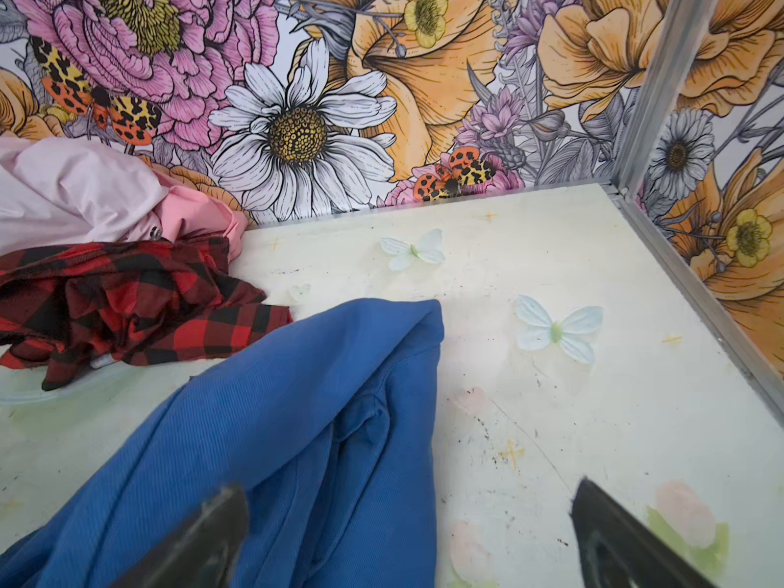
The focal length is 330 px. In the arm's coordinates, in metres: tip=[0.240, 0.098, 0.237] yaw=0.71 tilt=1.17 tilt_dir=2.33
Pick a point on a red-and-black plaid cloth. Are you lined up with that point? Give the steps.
Red-and-black plaid cloth: pixel (148, 303)
Going straight down, the gripper lands at: (440, 568)
Offset right in the image ≈ -0.333 m
Offset up in the image ≈ 0.245 m
Image right, in the arm's axes = (cos(yaw), sin(yaw)) = (cos(0.71), sin(0.71)) = (0.758, 0.652)
Image up, in the arm's axes = (-sin(yaw), cos(yaw)) = (-0.652, 0.758)
Move = offset right × image right + offset up × image up = -0.333 × (0.758, 0.652) + 0.245 × (-0.652, 0.758) = (-0.412, -0.031) m
Goal = tip + move = (0.240, 0.098) + (-0.412, -0.031) = (-0.172, 0.067) m
Length of the move = √((-0.412)² + (-0.031)²) = 0.413 m
Lined up (within 0.02 m)? 0.413 ≥ 0.02, so no
